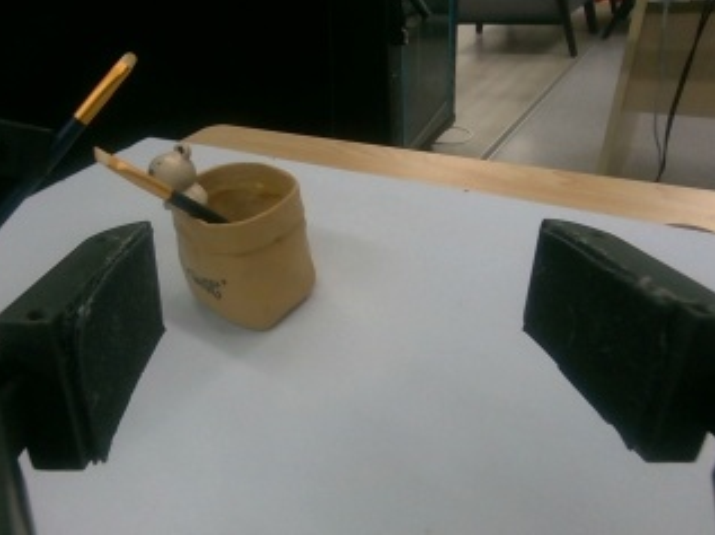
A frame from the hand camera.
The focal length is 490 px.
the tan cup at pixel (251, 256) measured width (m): 0.073
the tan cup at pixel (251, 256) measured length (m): 0.105
